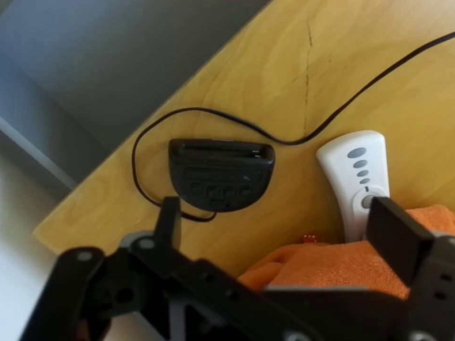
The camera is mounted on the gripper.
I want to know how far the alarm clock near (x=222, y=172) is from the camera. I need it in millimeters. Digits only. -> 311
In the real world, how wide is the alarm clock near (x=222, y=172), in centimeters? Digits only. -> 9.2
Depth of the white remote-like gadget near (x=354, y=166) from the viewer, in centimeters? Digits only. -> 32.4
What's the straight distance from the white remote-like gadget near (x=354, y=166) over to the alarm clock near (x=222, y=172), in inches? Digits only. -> 4.9
